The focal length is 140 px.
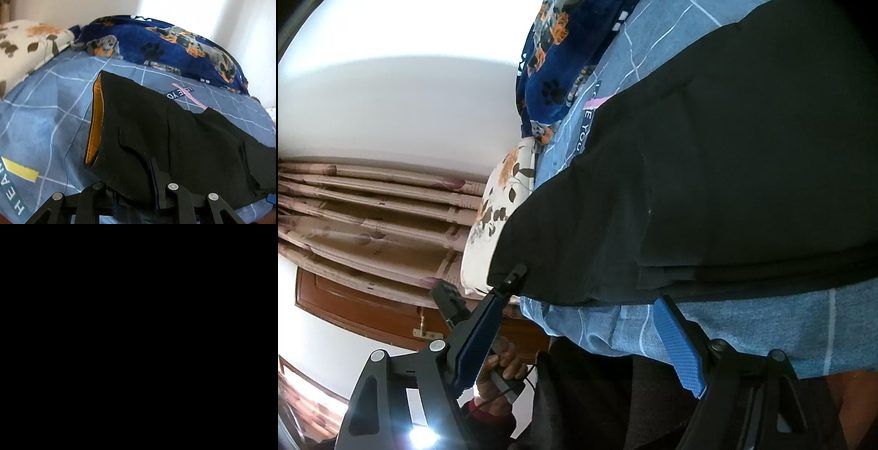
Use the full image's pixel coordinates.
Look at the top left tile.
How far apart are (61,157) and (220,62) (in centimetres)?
59.7

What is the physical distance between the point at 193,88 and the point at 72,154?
0.397 m

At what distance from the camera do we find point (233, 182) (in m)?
0.175

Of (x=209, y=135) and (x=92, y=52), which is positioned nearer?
(x=209, y=135)

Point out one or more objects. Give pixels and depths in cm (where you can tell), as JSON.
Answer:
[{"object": "black pants", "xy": [167, 135], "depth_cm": 17.5}, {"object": "cream pillow", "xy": [3, 50]}, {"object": "bed sheet", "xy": [42, 117], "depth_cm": 19.1}, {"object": "plush navy blanket", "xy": [156, 36], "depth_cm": 42.6}]

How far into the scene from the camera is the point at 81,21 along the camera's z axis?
0.499 metres

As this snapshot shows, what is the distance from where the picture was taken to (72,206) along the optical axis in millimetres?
55

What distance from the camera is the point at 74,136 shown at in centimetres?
18.9

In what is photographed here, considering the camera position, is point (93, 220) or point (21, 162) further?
point (21, 162)

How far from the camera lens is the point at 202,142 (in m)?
0.211

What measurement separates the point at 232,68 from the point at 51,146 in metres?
0.685

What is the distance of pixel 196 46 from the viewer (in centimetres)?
45.1

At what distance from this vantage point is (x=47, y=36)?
35.5 cm

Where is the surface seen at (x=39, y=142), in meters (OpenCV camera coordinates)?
(-0.154, 0.044, 0.165)

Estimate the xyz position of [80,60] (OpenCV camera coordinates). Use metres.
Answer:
(-0.180, -0.168, 0.378)

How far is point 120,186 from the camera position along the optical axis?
0.072 metres

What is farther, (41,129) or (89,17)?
(89,17)

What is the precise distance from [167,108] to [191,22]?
1.848 ft
